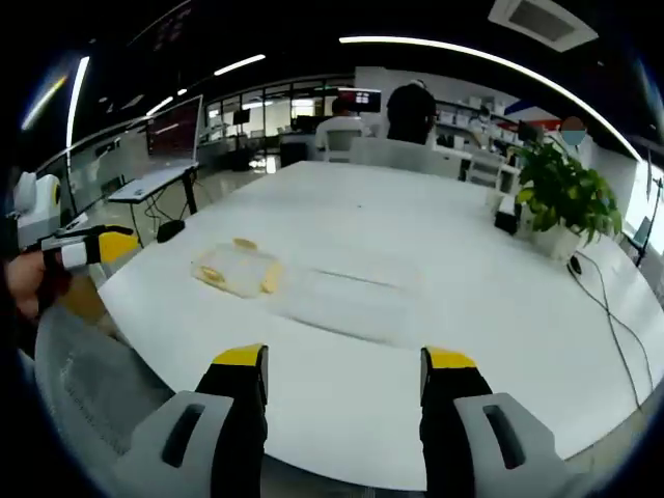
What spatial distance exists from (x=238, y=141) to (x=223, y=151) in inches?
17.20

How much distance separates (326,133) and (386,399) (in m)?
2.241

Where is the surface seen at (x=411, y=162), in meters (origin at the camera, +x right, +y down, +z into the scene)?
(0.378, -0.488, 1.086)

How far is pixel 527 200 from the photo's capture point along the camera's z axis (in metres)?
0.408

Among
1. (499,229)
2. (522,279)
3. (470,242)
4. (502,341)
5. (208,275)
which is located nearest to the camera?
(502,341)

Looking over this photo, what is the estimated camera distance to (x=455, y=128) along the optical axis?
4123 millimetres

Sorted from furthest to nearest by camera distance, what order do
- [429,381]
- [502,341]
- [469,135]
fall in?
[469,135] → [502,341] → [429,381]

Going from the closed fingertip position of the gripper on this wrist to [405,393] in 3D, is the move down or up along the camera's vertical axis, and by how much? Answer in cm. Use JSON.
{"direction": "down", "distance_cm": 9.9}

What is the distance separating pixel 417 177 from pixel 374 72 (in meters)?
5.322

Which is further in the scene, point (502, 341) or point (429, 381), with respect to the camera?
point (502, 341)

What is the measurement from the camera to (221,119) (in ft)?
14.364

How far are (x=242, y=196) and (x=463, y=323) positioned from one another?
736mm

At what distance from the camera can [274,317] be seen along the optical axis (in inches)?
11.15

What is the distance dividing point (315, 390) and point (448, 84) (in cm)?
612.7

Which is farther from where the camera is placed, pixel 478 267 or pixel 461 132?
pixel 461 132

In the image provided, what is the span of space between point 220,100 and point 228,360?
271.15 inches

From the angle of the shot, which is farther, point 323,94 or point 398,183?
point 323,94

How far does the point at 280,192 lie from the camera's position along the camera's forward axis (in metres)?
0.720

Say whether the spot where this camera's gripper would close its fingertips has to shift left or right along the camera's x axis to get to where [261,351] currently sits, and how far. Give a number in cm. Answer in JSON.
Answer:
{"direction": "left", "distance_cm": 4.8}

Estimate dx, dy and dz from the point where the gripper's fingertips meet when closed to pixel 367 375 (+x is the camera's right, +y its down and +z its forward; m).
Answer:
(0.018, 0.083, 0.091)

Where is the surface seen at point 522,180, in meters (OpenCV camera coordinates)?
(0.563, -0.225, 0.486)

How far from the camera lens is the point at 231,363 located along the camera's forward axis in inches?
3.04

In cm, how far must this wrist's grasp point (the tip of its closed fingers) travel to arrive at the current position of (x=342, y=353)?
13.3

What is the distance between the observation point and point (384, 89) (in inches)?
170.22

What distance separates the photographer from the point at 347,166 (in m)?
1.076

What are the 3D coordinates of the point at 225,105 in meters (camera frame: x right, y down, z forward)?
(-3.217, -4.067, 4.450)

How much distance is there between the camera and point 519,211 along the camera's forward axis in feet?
1.868
